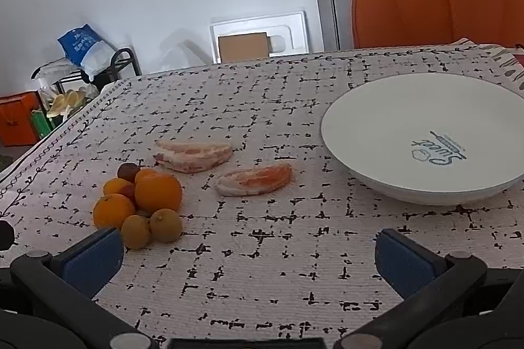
1. To centre the white plate located at (425, 138) by trimming the frame, which side should I trim, right or left?
left
2. If the white plate located at (425, 138) were pushed to the left in the image, would it end up nearer the photo's centre?
yes
3. Pushing the small yellow fruit located at (167, 226) from its right side in the image, would it travel toward the edge or the middle of the photo?
the edge
